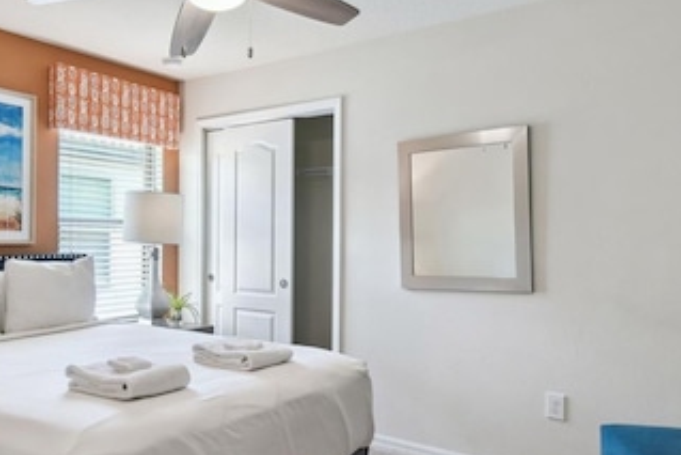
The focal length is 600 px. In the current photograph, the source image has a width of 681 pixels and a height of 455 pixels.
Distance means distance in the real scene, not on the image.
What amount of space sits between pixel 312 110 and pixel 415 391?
1.97 m

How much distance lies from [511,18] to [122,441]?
118 inches

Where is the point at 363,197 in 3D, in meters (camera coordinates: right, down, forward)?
(0.13, -0.19, 3.95)

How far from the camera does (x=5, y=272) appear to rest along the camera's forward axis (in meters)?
3.08

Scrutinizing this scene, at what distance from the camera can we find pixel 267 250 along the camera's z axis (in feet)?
14.4

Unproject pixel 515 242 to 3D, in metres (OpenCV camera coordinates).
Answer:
(0.92, 0.09, 3.41)

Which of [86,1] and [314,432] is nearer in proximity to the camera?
[314,432]

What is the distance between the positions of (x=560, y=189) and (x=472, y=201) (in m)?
0.45

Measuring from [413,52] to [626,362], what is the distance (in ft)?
6.80

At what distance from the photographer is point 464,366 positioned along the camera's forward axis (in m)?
3.55

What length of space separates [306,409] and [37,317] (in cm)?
175

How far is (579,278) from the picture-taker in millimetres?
3268

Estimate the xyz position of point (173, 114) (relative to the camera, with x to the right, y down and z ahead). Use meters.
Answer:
(-1.34, -0.90, 4.67)

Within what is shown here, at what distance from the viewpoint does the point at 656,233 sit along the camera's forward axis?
10.2 ft

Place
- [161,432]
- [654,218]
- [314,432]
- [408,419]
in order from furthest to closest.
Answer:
[408,419]
[654,218]
[314,432]
[161,432]

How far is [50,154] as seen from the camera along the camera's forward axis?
3762 mm

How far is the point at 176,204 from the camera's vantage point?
13.0 ft

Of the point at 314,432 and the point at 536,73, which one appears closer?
the point at 314,432

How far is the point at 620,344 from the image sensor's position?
3158mm

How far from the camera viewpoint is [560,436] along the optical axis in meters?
3.27

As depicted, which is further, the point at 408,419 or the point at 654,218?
the point at 408,419

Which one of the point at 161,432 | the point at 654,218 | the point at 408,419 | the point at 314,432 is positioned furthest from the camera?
the point at 408,419

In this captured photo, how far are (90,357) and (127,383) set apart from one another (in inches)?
33.3
